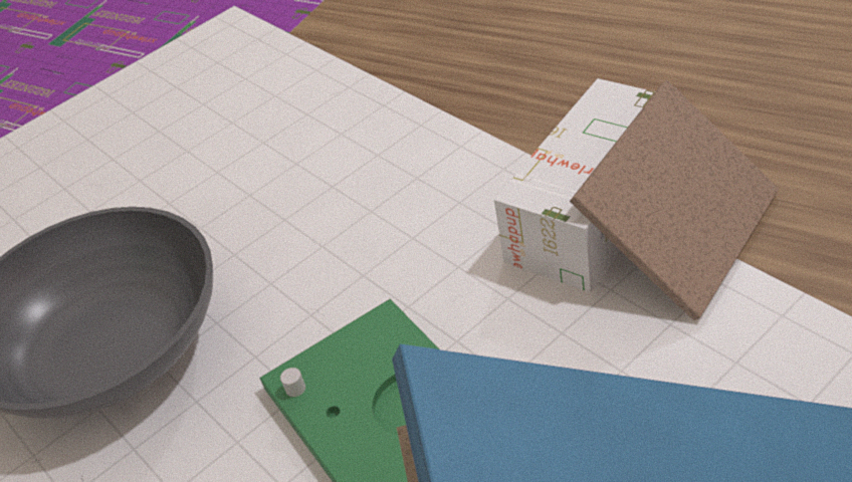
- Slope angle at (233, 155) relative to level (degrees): 0 degrees
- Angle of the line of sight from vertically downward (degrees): 47 degrees
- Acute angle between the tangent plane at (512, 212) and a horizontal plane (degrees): 90 degrees
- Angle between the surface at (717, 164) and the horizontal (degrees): 40 degrees
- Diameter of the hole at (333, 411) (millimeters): 6 millimetres
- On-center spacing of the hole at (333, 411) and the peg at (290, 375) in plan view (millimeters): 23 millimetres
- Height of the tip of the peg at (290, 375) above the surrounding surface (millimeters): 9 millimetres
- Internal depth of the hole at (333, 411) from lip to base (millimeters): 4 millimetres
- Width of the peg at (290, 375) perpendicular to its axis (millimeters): 9 millimetres
